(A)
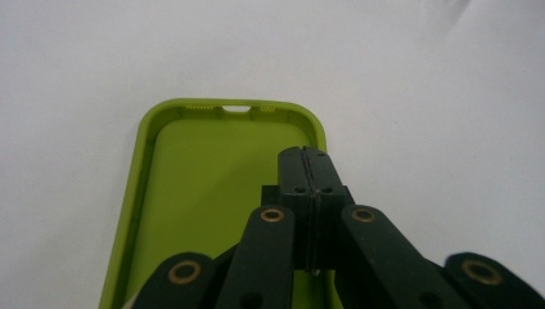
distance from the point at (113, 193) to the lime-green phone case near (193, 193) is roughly 0.031 m
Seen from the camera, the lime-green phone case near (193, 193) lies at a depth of 0.113 m.
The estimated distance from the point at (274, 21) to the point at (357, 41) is 0.051 m.
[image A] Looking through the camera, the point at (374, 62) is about 0.158 m away.
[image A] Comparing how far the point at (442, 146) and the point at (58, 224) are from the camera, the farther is the point at (442, 146).
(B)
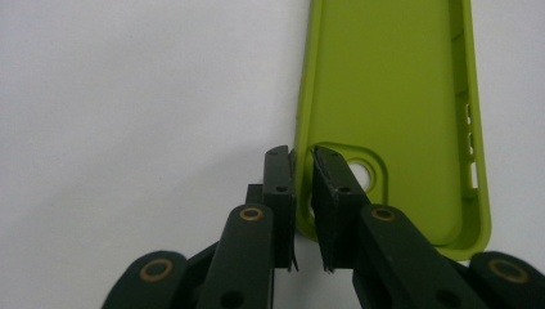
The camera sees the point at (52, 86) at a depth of 0.114 m.
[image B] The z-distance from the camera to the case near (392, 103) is 0.109 m.
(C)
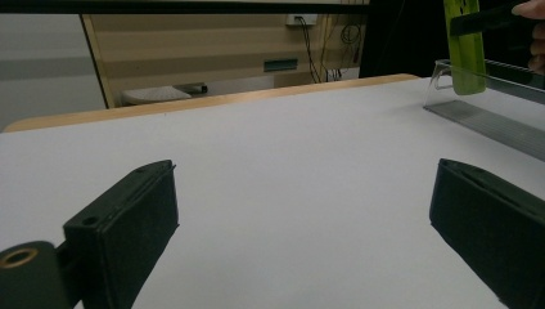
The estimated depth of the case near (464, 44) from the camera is 0.381 m.
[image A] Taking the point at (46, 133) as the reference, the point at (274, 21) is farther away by 0.046 m.
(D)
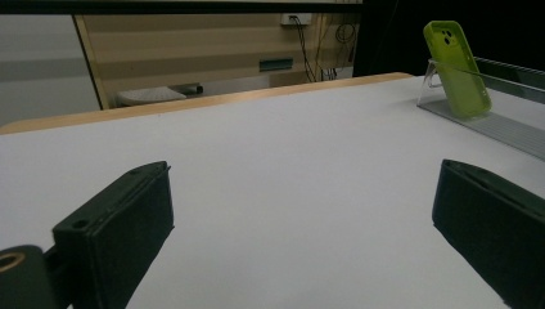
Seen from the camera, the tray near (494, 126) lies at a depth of 0.355 m.
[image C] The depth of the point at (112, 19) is 1.143 m.
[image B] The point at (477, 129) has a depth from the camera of 0.099 m.
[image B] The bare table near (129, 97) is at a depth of 0.116 m.
